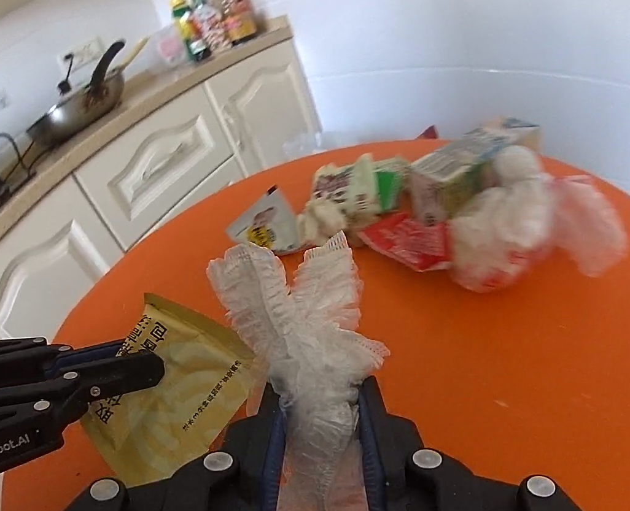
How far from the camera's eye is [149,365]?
0.533 feet

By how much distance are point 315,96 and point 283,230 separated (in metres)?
1.092

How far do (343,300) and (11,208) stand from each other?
2.368 feet

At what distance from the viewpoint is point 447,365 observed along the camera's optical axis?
18.3cm

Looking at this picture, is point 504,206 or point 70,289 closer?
point 504,206

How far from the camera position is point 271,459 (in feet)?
0.251

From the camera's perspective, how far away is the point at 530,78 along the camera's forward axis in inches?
32.99

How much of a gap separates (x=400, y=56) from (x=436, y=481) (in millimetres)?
1162

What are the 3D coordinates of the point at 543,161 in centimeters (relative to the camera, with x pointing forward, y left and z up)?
(30.4, -21.4, 9.4)

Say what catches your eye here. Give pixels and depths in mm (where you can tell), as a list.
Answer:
- frilly white cap (308, 329): 116 mm
- packet (185, 378)

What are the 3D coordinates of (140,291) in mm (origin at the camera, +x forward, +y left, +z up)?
(318, 159, -30)

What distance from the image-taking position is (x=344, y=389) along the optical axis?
0.105m

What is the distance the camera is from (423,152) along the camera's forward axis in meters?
0.366

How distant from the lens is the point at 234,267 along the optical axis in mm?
129

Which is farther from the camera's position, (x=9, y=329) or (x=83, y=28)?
(x=83, y=28)

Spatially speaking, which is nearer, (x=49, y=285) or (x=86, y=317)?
(x=86, y=317)

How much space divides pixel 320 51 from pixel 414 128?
39.5cm

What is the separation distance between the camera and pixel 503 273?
0.186 meters
